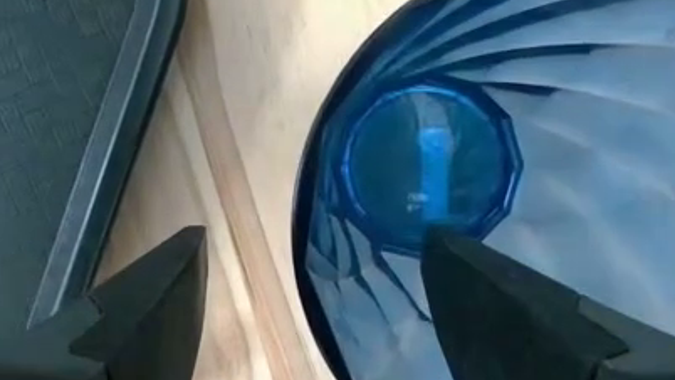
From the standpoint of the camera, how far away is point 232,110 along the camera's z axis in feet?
0.643

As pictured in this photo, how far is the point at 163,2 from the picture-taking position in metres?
0.170

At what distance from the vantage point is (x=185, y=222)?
0.200 metres

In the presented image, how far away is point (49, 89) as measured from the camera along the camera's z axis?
187mm

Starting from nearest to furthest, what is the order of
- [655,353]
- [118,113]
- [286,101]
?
[655,353], [118,113], [286,101]

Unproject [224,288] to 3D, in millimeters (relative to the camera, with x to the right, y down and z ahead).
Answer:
(-43, 37, 204)

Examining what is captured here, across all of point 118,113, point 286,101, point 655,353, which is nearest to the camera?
point 655,353

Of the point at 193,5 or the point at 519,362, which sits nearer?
the point at 519,362

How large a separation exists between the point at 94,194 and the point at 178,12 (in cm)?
7.0

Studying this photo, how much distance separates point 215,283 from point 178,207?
0.032 m

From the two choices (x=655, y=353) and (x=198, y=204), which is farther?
(x=198, y=204)

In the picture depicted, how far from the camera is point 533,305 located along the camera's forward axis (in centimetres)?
7.7

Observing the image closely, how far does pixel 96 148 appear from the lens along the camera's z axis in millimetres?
187

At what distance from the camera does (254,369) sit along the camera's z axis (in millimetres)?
210

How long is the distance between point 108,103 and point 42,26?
0.126 ft

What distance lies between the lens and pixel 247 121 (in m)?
0.197

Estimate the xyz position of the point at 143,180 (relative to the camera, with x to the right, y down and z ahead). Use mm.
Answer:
(-73, -3, 196)

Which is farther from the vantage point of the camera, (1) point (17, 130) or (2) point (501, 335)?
(1) point (17, 130)

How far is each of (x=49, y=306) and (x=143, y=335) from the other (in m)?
0.151

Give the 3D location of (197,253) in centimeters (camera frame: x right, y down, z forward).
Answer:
(-2.4, 1.1, 9.1)

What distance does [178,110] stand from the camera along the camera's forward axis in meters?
0.194

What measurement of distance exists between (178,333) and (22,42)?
15.6 centimetres
